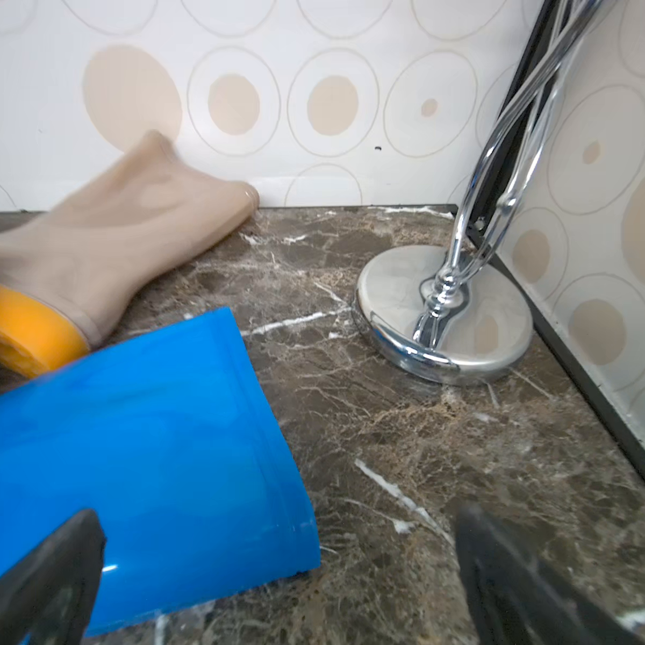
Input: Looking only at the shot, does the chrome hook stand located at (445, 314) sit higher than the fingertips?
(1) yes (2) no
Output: (1)
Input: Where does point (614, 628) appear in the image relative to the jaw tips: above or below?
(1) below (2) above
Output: (1)
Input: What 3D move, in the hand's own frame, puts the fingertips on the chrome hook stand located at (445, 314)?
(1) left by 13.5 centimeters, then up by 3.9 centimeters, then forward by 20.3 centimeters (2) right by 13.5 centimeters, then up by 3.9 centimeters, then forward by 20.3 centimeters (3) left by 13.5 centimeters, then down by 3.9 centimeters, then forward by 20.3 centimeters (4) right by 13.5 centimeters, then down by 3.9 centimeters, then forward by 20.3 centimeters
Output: (4)
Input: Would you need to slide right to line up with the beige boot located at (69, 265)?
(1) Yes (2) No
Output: (2)
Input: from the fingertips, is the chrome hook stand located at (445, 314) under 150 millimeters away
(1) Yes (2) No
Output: (2)
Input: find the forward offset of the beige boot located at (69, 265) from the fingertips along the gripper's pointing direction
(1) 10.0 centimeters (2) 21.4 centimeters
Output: (2)
